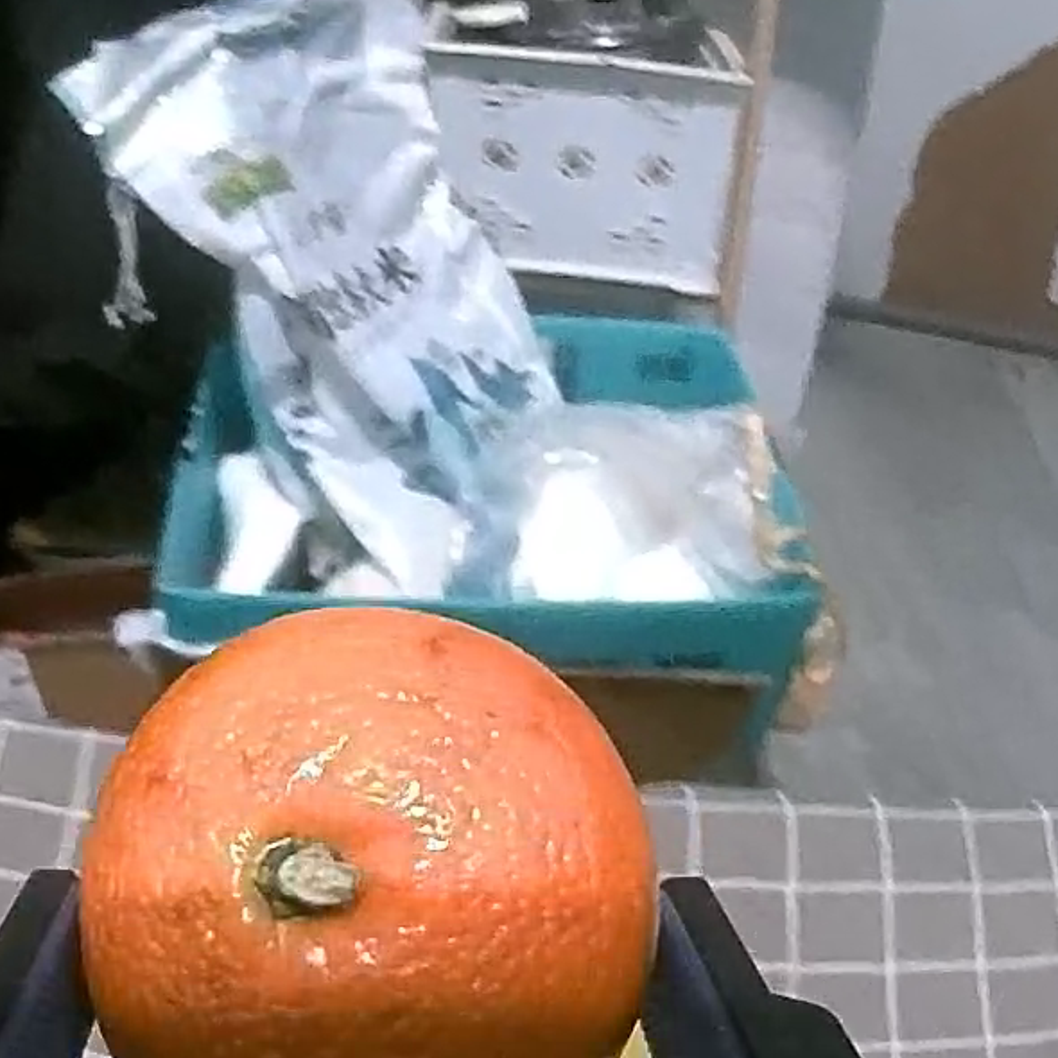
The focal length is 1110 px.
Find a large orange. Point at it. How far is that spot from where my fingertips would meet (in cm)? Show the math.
Where the fingertips would meet: at (374, 927), depth ≈ 12.9 cm
Large orange: at (368, 856), depth ≈ 9.2 cm
Ahead = object depth - fingertip depth = 9.2 - 12.9 = -3.7 cm
Right of the fingertips ≈ -0.1 cm
Down from the fingertips ≈ -1.7 cm
Straight-line distance = √(ahead² + right² + down²) = √((-3.7)² + (-0.1)² + (-1.7)²) = 4.1 cm
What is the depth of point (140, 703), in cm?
82.1
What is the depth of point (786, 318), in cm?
110.6
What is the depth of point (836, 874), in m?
0.398
